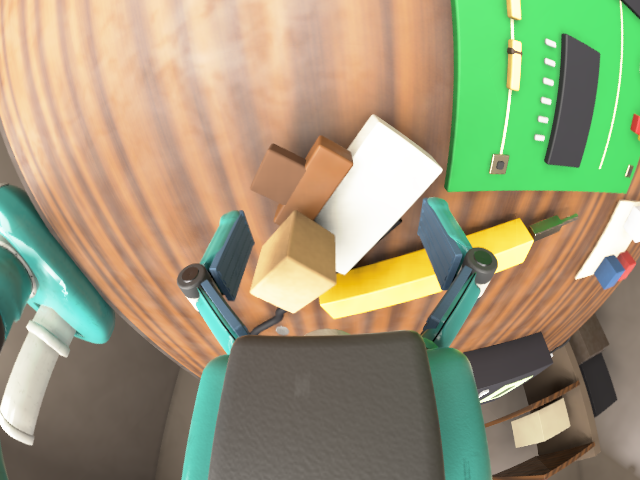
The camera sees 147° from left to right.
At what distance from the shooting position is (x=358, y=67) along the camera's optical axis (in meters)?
0.147

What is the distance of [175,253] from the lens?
0.278 meters

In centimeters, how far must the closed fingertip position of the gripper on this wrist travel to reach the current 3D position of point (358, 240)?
7.3

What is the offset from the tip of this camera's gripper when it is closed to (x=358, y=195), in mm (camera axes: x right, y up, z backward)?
(20, 21, -39)

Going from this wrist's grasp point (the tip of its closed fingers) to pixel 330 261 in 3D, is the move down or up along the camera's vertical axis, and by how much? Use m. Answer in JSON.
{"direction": "down", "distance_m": 0.025}

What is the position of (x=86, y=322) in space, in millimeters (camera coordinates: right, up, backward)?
(-504, -178, -349)

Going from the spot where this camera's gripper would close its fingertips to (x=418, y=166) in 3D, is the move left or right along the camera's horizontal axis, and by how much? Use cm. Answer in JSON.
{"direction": "right", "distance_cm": 6.0}

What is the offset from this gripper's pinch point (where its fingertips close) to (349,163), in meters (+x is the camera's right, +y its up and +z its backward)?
(0.011, 0.037, -0.014)

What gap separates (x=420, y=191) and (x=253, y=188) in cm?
11.9

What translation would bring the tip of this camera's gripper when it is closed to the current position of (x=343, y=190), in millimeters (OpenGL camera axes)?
(9, 24, -37)

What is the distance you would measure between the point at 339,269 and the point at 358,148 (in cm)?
11.4

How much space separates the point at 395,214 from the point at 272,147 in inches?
4.04

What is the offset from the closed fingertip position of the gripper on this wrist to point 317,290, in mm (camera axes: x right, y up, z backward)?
(-9, -43, -21)

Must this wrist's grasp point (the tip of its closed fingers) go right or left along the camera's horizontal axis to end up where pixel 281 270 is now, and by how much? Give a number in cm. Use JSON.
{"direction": "left", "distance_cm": 3.0}

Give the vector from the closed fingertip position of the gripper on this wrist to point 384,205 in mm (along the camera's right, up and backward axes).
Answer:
(40, 15, -44)

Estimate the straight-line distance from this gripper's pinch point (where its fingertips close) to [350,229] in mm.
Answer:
62

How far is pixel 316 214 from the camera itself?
176 millimetres

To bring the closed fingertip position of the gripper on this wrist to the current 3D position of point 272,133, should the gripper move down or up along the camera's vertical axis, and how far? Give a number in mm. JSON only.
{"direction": "up", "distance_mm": 73}

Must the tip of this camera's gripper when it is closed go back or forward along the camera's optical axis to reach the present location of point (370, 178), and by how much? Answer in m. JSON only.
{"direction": "forward", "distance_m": 0.030}

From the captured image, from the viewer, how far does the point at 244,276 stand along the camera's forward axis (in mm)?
300
